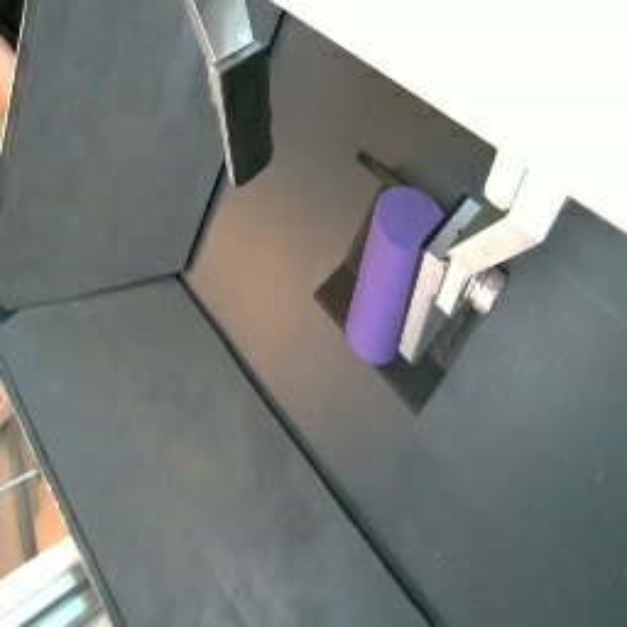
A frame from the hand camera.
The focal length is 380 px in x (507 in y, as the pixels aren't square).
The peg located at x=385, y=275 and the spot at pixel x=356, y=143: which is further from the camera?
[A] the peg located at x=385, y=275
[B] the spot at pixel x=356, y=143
B
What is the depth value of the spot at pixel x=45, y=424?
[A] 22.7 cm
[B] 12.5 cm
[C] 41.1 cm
C
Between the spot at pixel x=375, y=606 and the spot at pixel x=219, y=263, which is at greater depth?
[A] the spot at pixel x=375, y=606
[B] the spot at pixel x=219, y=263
B
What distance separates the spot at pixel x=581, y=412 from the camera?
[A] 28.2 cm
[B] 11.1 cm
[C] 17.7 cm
A
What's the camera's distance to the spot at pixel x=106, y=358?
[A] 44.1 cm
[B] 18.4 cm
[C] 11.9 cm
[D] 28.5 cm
A
